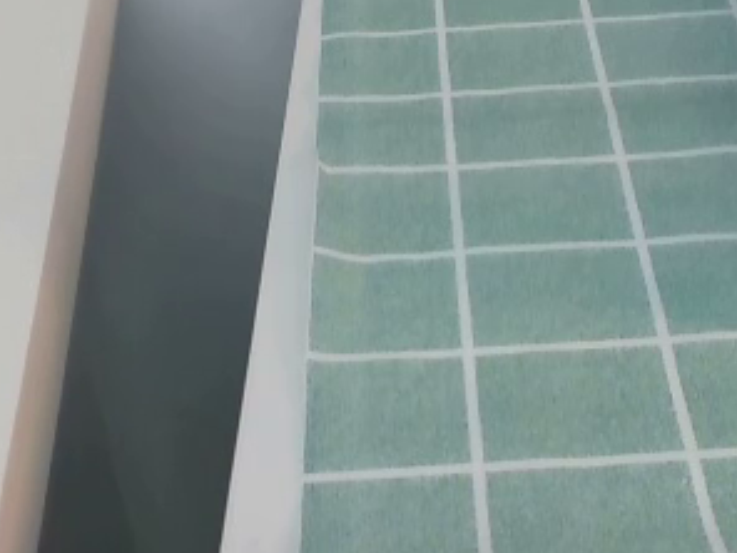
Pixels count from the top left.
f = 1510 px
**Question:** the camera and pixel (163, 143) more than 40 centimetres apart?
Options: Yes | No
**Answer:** Yes

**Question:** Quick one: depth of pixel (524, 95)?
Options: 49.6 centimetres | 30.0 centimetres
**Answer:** 49.6 centimetres

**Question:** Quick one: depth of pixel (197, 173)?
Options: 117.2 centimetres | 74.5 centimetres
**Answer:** 74.5 centimetres

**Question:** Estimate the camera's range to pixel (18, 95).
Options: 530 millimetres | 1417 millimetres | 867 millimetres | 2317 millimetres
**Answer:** 530 millimetres

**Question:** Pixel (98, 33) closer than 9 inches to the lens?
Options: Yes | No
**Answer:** No

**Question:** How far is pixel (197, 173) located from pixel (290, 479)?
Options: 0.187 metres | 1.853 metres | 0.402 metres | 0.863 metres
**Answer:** 0.402 metres

